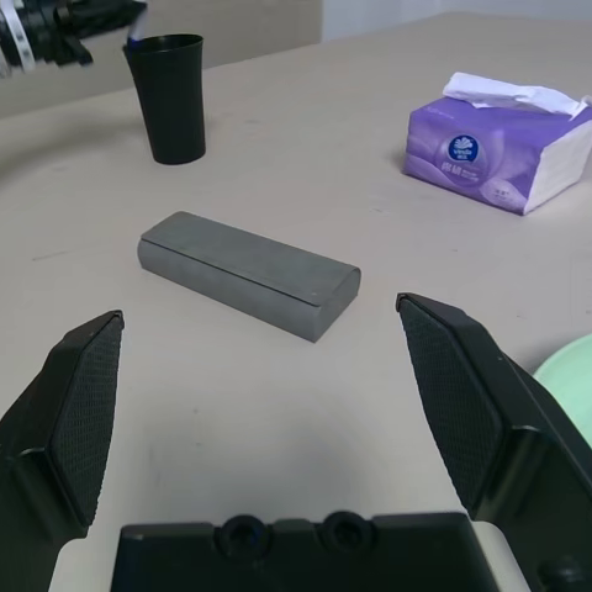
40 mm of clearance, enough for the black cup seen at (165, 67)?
no
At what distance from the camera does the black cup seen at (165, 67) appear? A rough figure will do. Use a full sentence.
Seen from the camera, the black cup seen at (165, 67) lies at a depth of 474 mm.
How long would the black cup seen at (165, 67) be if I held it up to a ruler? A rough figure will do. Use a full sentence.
The longest side of the black cup seen at (165, 67) is approximately 132 mm.
